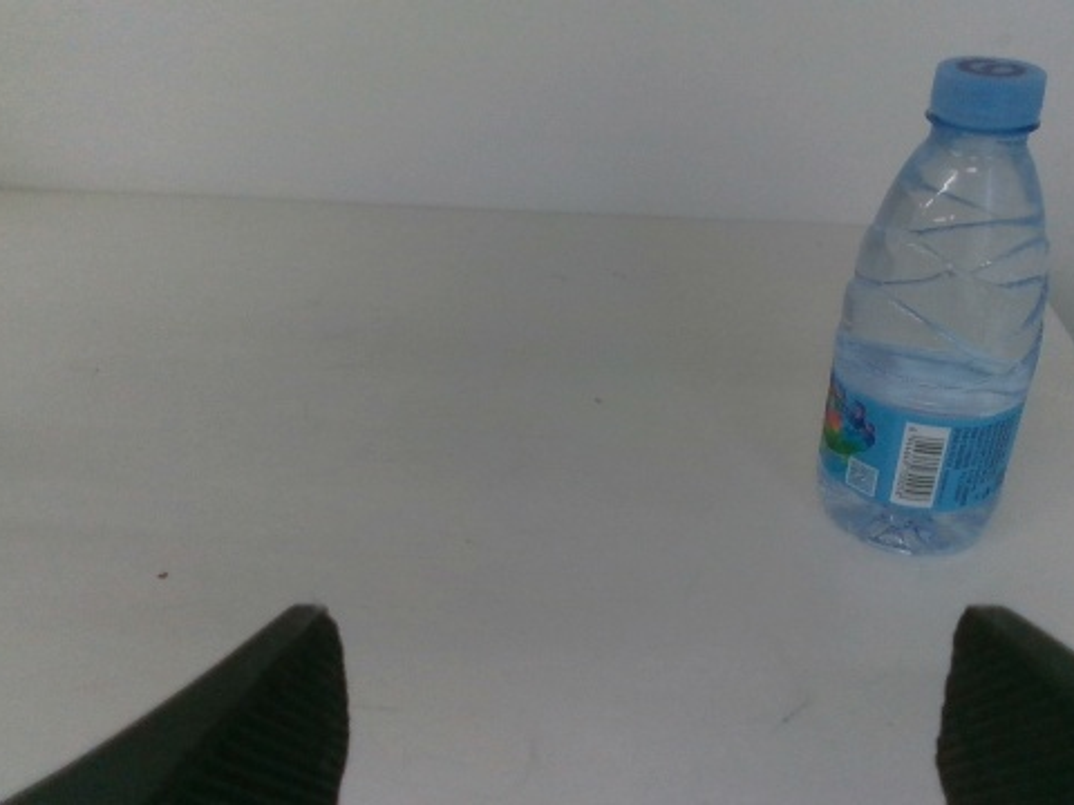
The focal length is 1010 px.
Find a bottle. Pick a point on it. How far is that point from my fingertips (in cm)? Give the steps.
Where the fingertips would meet: at (653, 670), depth ≈ 11.9 cm
Bottle: at (943, 311), depth ≈ 31.8 cm
Forward = object depth - fingertip depth = 31.8 - 11.9 = 19.9 cm
Right of the fingertips ≈ 10.2 cm
Down from the fingertips ≈ -6.0 cm
Total distance = √(forward² + right² + down²) = √(19.9² + 10.2² + (-6.0)²) = 23.2 cm
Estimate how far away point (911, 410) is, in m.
0.329
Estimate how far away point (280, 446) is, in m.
0.414
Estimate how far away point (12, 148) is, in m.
0.632
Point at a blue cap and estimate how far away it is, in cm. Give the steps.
Pixel: (987, 90)
Edge pixels: (934, 87), (1041, 101)
Apparent span = √((1041 - 934)² + (101 - 87)²) = 108 px
Physical span ≈ 3.0 cm
Distance = focal length × physical span / apparent span = 1010 × 3.0 / 108 = 28.1 cm
